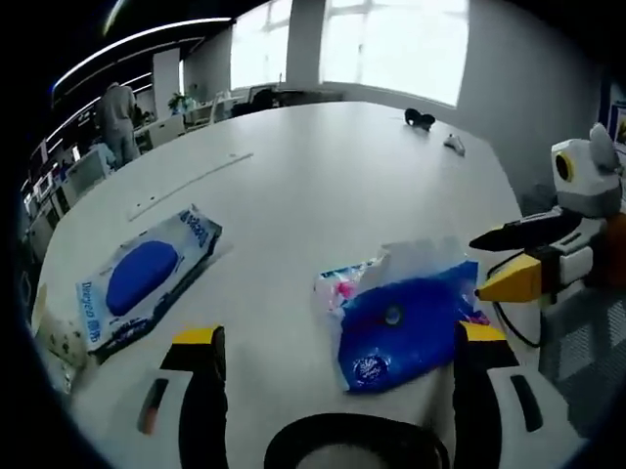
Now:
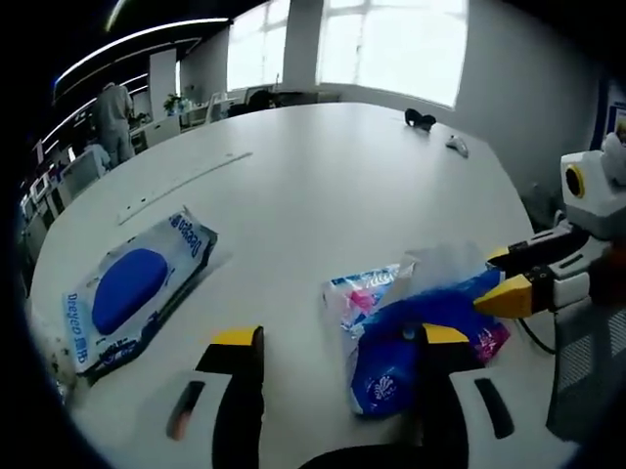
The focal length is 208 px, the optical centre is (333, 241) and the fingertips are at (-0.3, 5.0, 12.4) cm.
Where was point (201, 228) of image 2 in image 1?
[207, 222]
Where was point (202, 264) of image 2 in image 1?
[208, 253]
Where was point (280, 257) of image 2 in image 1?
[276, 248]
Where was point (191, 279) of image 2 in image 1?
[198, 266]
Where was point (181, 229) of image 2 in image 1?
[189, 223]
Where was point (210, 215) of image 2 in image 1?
[216, 211]
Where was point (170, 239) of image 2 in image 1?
[180, 232]
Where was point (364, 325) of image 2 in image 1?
[345, 309]
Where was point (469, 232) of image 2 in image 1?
[461, 227]
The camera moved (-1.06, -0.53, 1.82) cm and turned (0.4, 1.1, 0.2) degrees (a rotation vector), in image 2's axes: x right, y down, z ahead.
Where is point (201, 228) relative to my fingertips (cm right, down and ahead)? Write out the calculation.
Same point in image 1: (207, 222)
Lens distortion: too large to triangulate
Depth by eye: about 16.1 cm
Right of the camera: about -12.1 cm
Down from the camera: about -1.2 cm
From the fingertips = (right, down, depth) - fingertips = (-12.1, -1.2, 16.1) - (-0.3, 5.0, 12.4) = (-11.8, -6.2, 3.7) cm
Between the fingers? no
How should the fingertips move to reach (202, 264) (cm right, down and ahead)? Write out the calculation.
Same point in image 1: (208, 253)
Lens distortion: too large to triangulate
Depth by eye: about 14.8 cm
Right of the camera: about -10.9 cm
Down from the camera: about 1.9 cm
From the fingertips = (right, down, depth) - fingertips = (-10.9, 1.9, 14.8) - (-0.3, 5.0, 12.4) = (-10.6, -3.1, 2.4) cm
Between the fingers? no
